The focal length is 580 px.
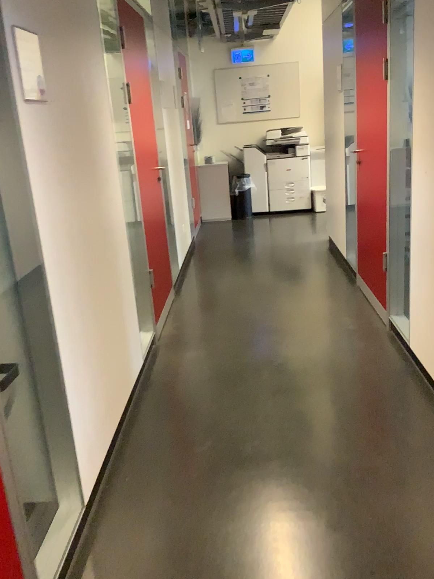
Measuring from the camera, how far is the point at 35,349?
195cm

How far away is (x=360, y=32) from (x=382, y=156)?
3.01ft

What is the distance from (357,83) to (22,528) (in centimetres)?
350

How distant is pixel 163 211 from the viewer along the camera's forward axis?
4250 mm

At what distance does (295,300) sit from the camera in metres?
4.37

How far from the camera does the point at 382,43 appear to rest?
345cm

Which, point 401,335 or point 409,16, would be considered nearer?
point 409,16

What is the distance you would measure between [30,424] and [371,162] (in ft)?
9.12

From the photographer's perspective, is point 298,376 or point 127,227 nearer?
point 298,376

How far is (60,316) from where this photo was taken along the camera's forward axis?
196 centimetres

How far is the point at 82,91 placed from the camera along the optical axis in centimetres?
240

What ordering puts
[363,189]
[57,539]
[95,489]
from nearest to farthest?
[57,539] < [95,489] < [363,189]

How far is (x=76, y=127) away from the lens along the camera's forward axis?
2.30m

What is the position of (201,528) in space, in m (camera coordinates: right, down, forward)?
(-0.06, 0.85, 2.06)

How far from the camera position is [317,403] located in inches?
112

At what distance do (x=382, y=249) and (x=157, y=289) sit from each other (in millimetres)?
1506

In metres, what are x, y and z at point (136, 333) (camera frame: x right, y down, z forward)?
(-0.46, 0.24, 3.25)

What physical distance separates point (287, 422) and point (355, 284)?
218cm

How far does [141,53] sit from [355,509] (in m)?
3.27

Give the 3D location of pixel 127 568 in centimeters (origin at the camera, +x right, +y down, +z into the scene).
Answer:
(-29, 91, 190)

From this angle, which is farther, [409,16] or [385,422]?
[409,16]

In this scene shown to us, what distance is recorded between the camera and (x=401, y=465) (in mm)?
2309

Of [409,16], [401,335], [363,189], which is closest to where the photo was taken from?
[409,16]
